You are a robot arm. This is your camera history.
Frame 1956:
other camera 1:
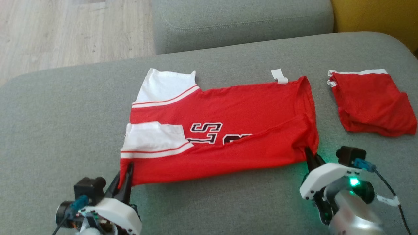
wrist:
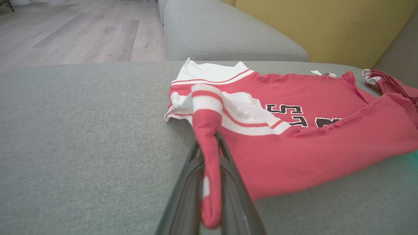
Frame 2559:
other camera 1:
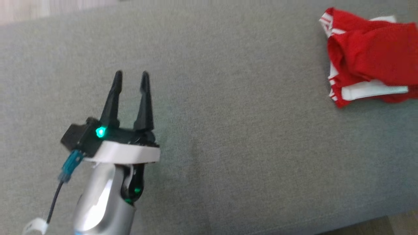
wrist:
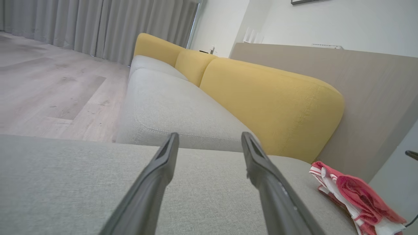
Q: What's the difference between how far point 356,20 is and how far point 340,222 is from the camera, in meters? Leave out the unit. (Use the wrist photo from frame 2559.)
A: 0.684
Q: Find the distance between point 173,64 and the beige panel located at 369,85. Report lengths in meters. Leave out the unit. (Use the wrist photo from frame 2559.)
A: 2.371
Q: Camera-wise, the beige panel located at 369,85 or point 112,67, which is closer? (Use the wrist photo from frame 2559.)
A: beige panel located at 369,85
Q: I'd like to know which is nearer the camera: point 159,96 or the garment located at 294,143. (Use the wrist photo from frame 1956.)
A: garment located at 294,143
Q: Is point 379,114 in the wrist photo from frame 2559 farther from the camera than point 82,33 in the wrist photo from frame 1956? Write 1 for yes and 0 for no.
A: 0
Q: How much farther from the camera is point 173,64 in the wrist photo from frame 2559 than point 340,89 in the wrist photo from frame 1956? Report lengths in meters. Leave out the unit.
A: 2.212
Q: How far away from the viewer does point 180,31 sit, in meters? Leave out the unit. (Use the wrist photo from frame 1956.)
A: 0.652
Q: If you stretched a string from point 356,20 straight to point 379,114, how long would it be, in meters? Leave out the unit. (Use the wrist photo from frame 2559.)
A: 0.739
